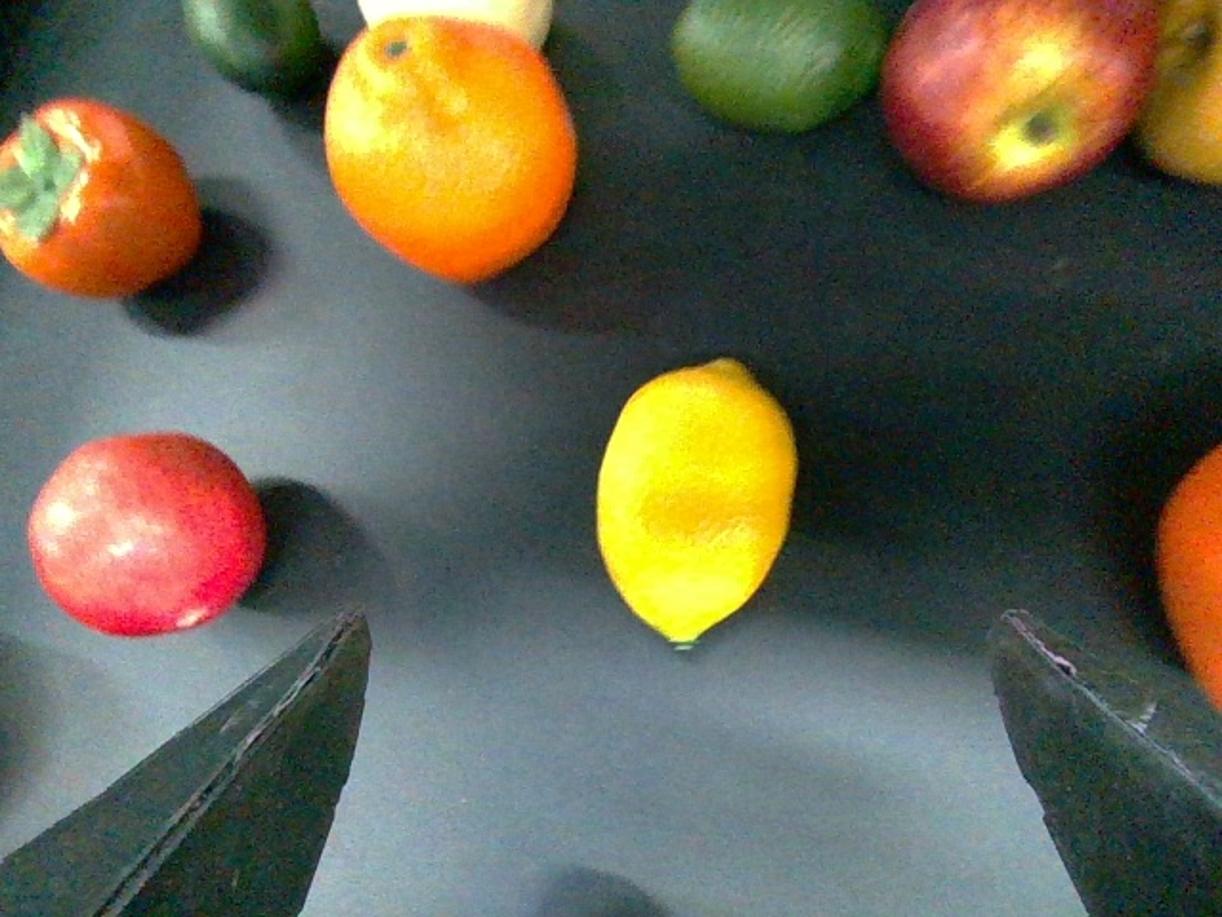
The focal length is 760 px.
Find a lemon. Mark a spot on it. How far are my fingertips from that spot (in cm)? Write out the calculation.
Where the fingertips would meet: at (671, 638), depth ≈ 10.0 cm
Lemon: at (697, 472), depth ≈ 23.4 cm
Ahead = object depth - fingertip depth = 23.4 - 10.0 = 13.4 cm
Right of the fingertips ≈ 1.9 cm
Down from the fingertips ≈ -2.1 cm
Straight-line distance = sqrt(ahead^2 + right^2 + down^2) = sqrt(13.4^2 + 1.9^2 + (-2.1)^2) = 13.7 cm
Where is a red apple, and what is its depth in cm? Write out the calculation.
Location: (146, 524)
Edge pixels: (136, 434), (157, 633)
Apparent size = sqrt((157 - 136)^2 + (633 - 434)^2) = 200 px
Physical size ≈ 7.5 cm
Depth = focal length * physical size / apparent size = 760 * 7.5 / 200 = 28.5 cm
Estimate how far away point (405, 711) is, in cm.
29.7
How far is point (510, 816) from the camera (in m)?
0.277
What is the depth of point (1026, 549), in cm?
25.5
